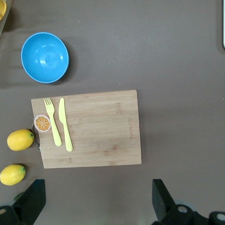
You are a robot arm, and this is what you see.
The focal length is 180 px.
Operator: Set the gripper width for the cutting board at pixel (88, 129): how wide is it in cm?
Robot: The cutting board at pixel (88, 129): about 23.8 centimeters.
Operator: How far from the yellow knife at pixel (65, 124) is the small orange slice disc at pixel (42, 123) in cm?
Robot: Around 7.6 centimeters.
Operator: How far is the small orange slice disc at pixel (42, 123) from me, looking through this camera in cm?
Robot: It's 57.8 centimeters away.
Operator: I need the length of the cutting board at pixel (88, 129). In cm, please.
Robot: Somewhere around 34.3 centimeters.
